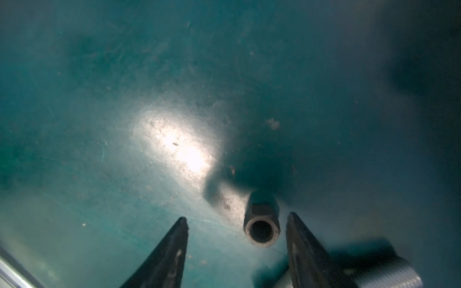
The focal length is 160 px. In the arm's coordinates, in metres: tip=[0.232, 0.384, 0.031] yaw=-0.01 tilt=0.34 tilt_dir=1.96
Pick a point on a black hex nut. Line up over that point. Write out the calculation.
Black hex nut: pixel (262, 224)
Where the gripper would land: (234, 211)
Gap right in the image ≈ 0.019 m
Gap up in the image ≈ -0.001 m
Image right, in the arm's axes = (cos(yaw), sin(yaw)) = (cos(-0.01), sin(-0.01)) = (1.000, -0.010)
Image up, in the arm's axes = (-sin(yaw), cos(yaw)) = (0.010, 1.000)
Move = gap right · image right + gap up · image up = 0.019 · (1.000, -0.010) + (-0.001) · (0.010, 1.000) = (0.019, -0.001) m
Target = tip + move = (0.232, 0.384) + (0.019, -0.001) = (0.251, 0.383) m
Distance to move = √(0.019² + (-0.001)²) = 0.019 m
Lined up already (within 0.02 m)? 0.019 < 0.02, so yes
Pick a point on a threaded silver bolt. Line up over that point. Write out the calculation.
Threaded silver bolt: pixel (389, 274)
Where the gripper would land: (234, 211)
Gap right in the image ≈ 0.092 m
Gap up in the image ≈ -0.021 m
Image right, in the arm's axes = (cos(yaw), sin(yaw)) = (cos(-0.01), sin(-0.01)) = (1.000, -0.010)
Image up, in the arm's axes = (-sin(yaw), cos(yaw)) = (0.010, 1.000)
Move = gap right · image right + gap up · image up = 0.092 · (1.000, -0.010) + (-0.021) · (0.010, 1.000) = (0.092, -0.022) m
Target = tip + move = (0.232, 0.384) + (0.092, -0.022) = (0.324, 0.362) m
Distance to move = √(0.092² + (-0.022)²) = 0.095 m
Lined up already (within 0.02 m)? 0.095 ≥ 0.02, so no
